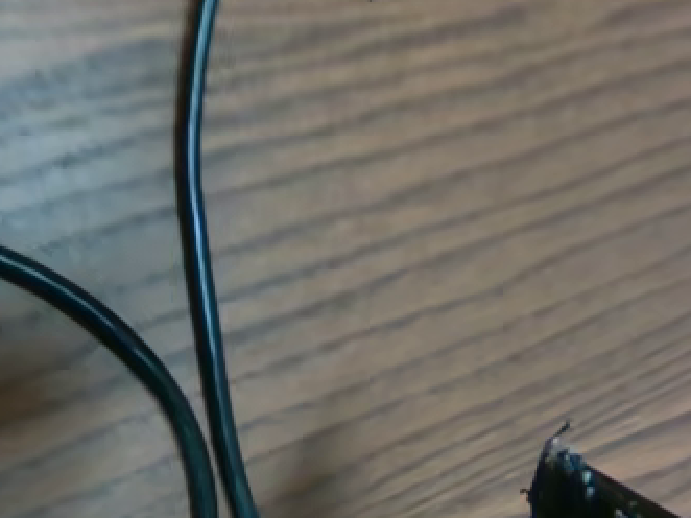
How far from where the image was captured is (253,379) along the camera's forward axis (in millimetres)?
148

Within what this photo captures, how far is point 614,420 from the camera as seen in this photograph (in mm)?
200

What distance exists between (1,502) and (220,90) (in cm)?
9.7

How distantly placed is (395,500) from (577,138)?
11.3cm

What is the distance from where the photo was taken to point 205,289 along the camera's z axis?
0.142m

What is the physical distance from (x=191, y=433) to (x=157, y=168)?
0.056 m

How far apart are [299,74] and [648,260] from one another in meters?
0.119

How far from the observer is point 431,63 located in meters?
0.181

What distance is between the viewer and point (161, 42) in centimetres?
14.4

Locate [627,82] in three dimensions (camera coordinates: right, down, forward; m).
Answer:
(0.083, -0.053, 0.216)

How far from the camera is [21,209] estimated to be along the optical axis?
0.127m

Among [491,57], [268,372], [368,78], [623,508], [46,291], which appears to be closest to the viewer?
[623,508]

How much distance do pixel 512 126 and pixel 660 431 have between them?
97 millimetres

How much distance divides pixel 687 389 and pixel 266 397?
0.134 meters

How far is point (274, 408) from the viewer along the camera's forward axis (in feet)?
0.491

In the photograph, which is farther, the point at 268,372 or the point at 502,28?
the point at 502,28

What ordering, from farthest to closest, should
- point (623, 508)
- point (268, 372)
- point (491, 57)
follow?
1. point (491, 57)
2. point (268, 372)
3. point (623, 508)

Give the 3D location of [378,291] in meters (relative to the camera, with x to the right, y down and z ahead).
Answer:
(0.007, 0.008, 0.166)

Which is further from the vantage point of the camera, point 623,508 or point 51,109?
point 51,109

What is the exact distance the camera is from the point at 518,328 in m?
0.186

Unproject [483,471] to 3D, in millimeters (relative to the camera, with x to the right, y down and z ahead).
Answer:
(33, 53, 176)

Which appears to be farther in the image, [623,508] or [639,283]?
[639,283]

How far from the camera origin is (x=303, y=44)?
0.532ft
